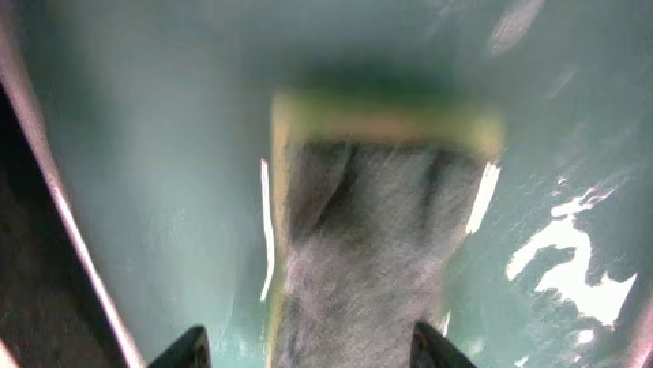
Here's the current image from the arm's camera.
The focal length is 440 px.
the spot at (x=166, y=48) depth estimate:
10.6 centimetres
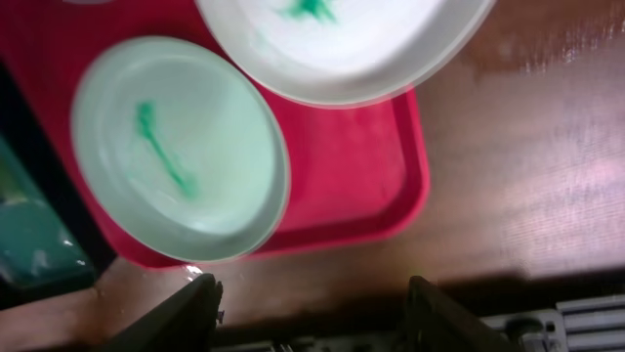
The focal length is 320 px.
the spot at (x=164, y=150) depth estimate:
28.1 centimetres
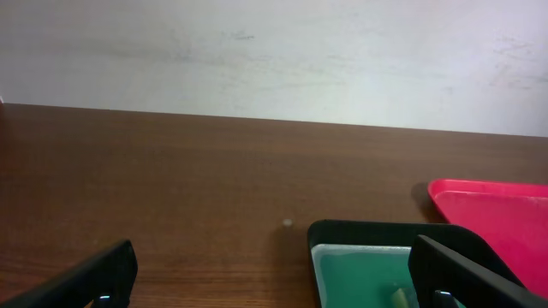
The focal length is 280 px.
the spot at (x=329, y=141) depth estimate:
56.2 centimetres
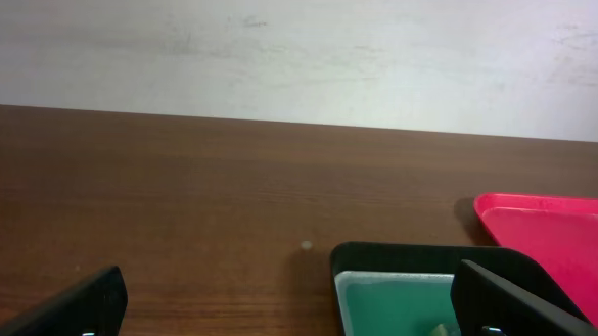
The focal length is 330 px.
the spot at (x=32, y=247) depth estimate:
31.3 centimetres
